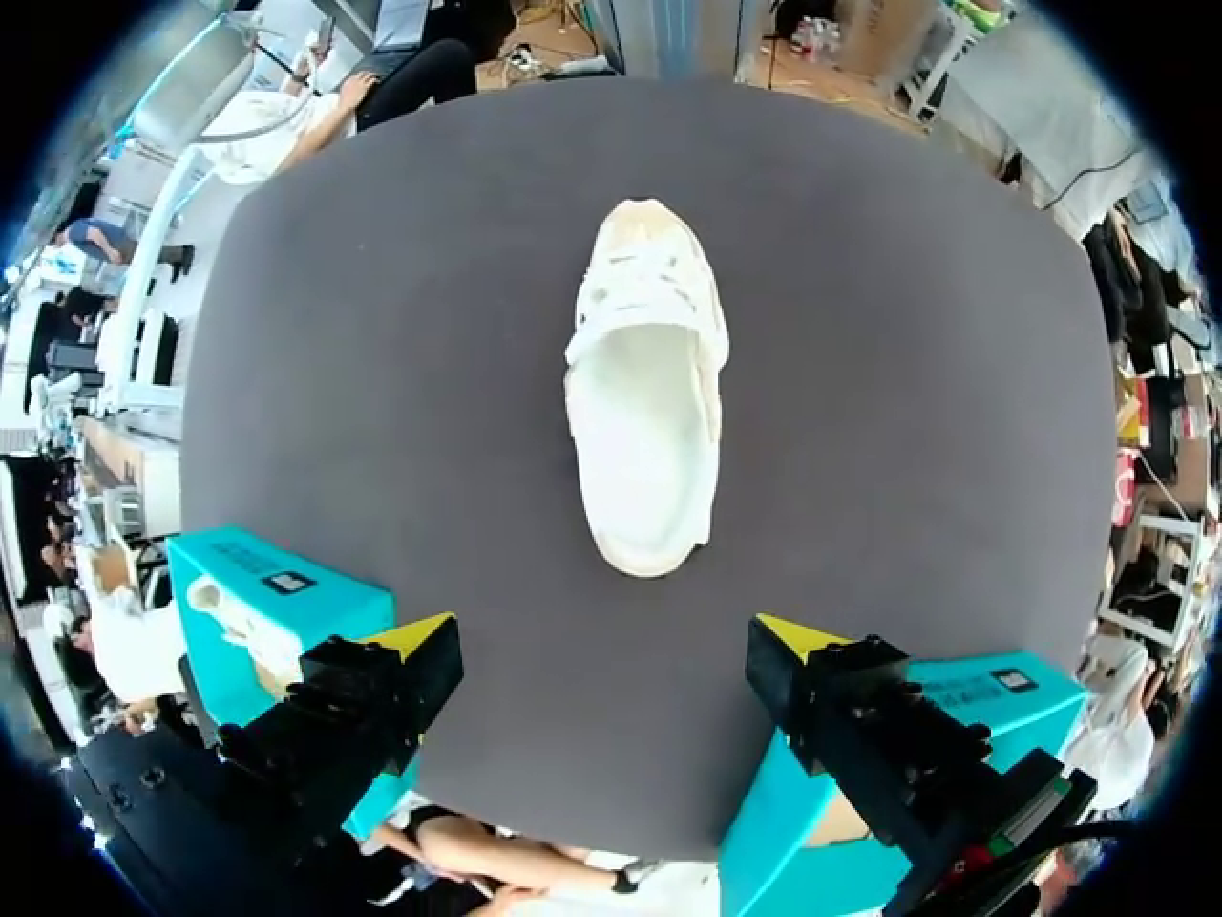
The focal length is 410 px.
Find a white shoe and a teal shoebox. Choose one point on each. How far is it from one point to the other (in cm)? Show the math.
White shoe: pixel (669, 488), depth ≈ 24.4 cm
Teal shoebox: pixel (302, 602), depth ≈ 29.0 cm
Difference in the image plane ≈ 34.8 cm
Depth difference = 29.0 - 24.4 = 4.6 cm
Total distance = sqrt(difference in the image plane^2 + depth difference^2) = sqrt(34.8^2 + 4.6^2) = 35.1 cm
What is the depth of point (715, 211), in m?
0.314
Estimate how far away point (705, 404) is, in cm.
22.5
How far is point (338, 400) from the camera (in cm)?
37.9
